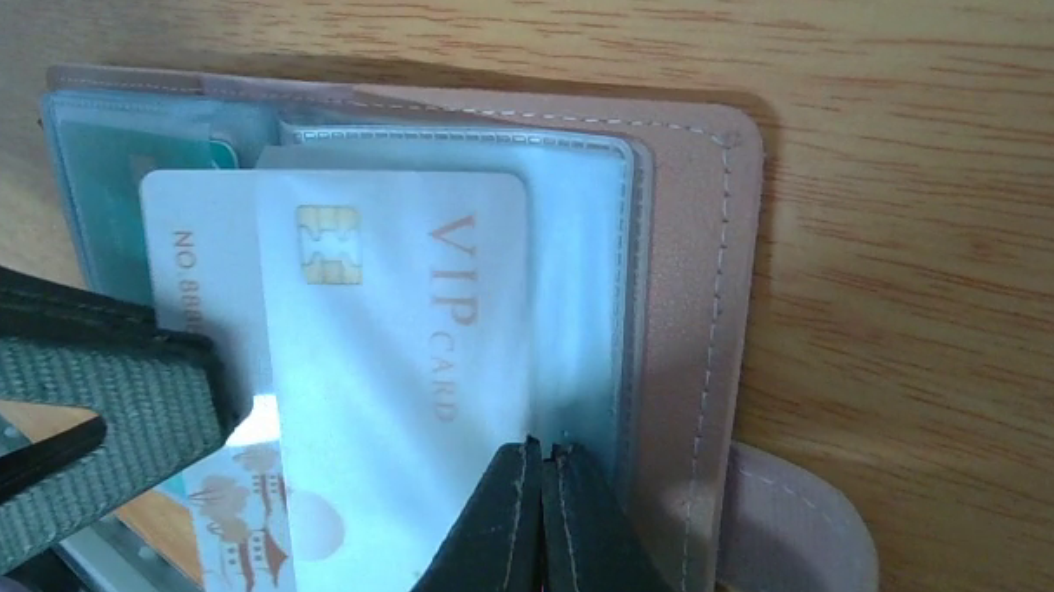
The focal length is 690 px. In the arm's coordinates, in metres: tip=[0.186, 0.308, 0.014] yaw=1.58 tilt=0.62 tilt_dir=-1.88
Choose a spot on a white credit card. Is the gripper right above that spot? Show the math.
White credit card: at (395, 269)
Spot straight below the gripper: (543, 480)
Error right in the picture ≈ -0.019 m
Error up in the picture ≈ 0.029 m
Picture right, in the arm's axes = (cos(yaw), sin(yaw)) = (cos(1.58), sin(1.58)) = (-0.009, 1.000)
Picture up, in the arm's axes = (-sin(yaw), cos(yaw)) = (-1.000, -0.009)
Move = error right × picture right + error up × picture up = -0.019 × (-0.009, 1.000) + 0.029 × (-1.000, -0.009) = (-0.029, -0.019) m
Goal = tip + move = (0.186, 0.308) + (-0.029, -0.019) = (0.157, 0.289) m
Length of the move = √((-0.029)² + (-0.019)²) = 0.035 m
Lined up (within 0.02 m)? 0.035 ≥ 0.02, so no
